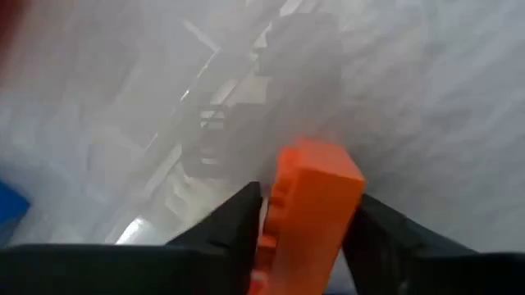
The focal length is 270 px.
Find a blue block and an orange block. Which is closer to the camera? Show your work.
Blue block: pixel (13, 203), depth ≈ 12.0 cm
Orange block: pixel (317, 188), depth ≈ 7.4 cm
Depths: 7.4 < 12.0
Closer: orange block
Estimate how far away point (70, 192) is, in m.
0.122
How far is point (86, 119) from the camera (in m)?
0.110
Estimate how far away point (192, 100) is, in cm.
10.3
